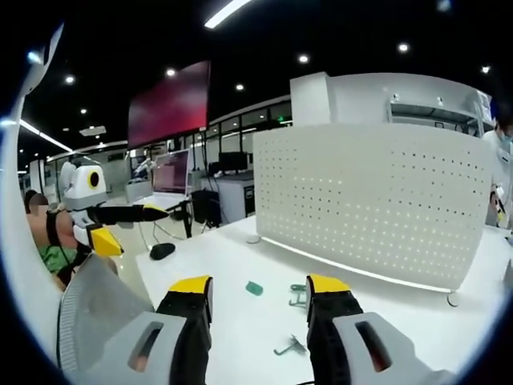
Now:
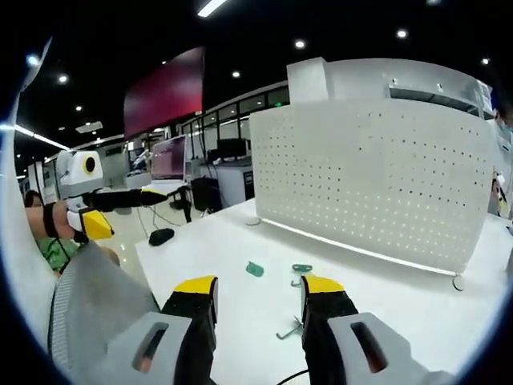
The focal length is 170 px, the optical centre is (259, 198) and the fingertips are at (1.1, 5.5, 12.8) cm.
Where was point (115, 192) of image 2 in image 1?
[118, 206]
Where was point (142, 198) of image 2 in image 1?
[144, 214]
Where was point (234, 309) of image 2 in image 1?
[234, 325]
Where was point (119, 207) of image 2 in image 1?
[122, 221]
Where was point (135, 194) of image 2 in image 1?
[137, 209]
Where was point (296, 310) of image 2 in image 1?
[294, 329]
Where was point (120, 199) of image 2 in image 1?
[123, 213]
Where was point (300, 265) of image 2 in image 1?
[299, 285]
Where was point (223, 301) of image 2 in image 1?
[222, 317]
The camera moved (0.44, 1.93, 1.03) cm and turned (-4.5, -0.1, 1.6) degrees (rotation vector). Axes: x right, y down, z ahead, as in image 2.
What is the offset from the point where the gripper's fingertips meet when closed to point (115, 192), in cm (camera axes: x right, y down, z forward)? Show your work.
In image 1: (118, 206)
Lens distortion: too large to triangulate
Depth ≈ 20.2 cm
Right of the camera ≈ -23.2 cm
Down from the camera ≈ -1.0 cm
From the fingertips = (right, down, depth) - fingertips = (-23.2, -1.0, 20.2) - (1.1, 5.5, 12.8) = (-24.3, -6.5, 7.4) cm
Between the fingers? no
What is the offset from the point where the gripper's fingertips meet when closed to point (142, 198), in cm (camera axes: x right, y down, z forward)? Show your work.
In image 1: (144, 214)
Lens distortion: too large to triangulate
Depth ≈ 22.5 cm
Right of the camera ≈ -18.7 cm
Down from the camera ≈ 0.0 cm
From the fingertips = (right, down, depth) - fingertips = (-18.7, 0.0, 22.5) - (1.1, 5.5, 12.8) = (-19.8, -5.5, 9.7) cm
Between the fingers? no
